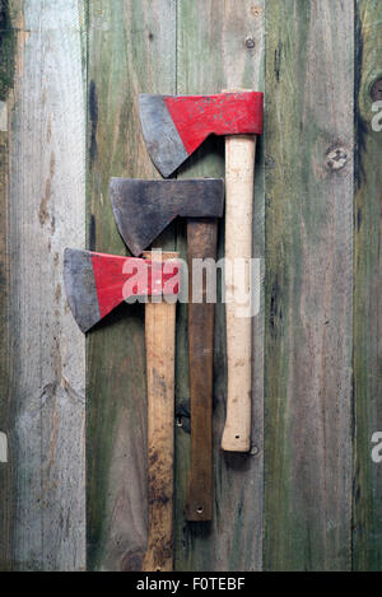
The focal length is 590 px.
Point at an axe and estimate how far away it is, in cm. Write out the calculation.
Pixel: (168, 154)
Opposite edges: (201, 96), (247, 449)
Size in the image = sqrt((247 - 201)**2 + (449 - 96)**2) = 356 px
Physical size ~ 46.2 cm
Distance = focal length * physical size / size in the image = 590 * 46.2 / 356 = 76.6 cm
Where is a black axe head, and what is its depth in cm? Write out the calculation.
Pixel: (161, 205)
Opposite edges: (115, 217), (223, 192)
Size in the image = sqrt((223 - 115)**2 + (217 - 192)**2) = 111 px
Physical size ~ 14.5 cm
Distance = focal length * physical size / size in the image = 590 * 14.5 / 111 = 77.1 cm
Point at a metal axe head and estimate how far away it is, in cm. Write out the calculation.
Pixel: (195, 122)
Opposite edges: (144, 136), (261, 105)
Size in the image = sqrt((261 - 144)**2 + (136 - 105)**2) = 121 px
Physical size ~ 15.8 cm
Distance = focal length * physical size / size in the image = 590 * 15.8 / 121 = 77.0 cm
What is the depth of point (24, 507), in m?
0.808
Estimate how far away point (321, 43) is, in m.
0.792
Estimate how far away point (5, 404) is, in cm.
80.9
